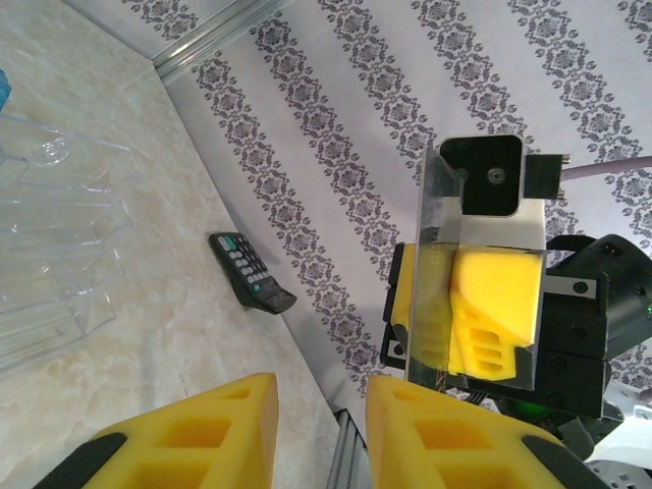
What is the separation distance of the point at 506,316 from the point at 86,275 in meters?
0.307

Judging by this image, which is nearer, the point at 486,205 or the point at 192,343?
the point at 486,205

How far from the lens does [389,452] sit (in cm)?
6.8

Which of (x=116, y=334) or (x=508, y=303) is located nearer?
(x=508, y=303)

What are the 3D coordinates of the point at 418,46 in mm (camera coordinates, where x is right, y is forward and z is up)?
(171, 687, 348)

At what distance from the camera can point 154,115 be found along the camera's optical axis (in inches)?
23.17

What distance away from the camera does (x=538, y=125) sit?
661 mm

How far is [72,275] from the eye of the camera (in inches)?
11.85

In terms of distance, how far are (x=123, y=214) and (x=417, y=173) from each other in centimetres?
48.4

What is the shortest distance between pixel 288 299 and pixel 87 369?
1.190 ft

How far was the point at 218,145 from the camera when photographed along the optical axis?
76.0 centimetres

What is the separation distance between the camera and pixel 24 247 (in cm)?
27.5

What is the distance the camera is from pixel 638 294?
9.03 inches

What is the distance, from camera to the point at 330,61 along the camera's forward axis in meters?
0.717

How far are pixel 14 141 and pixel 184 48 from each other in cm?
50.9

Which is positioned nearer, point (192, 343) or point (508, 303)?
point (508, 303)

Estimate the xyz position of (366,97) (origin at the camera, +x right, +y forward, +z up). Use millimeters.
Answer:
(83, 709, 267)

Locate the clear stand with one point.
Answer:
(61, 245)
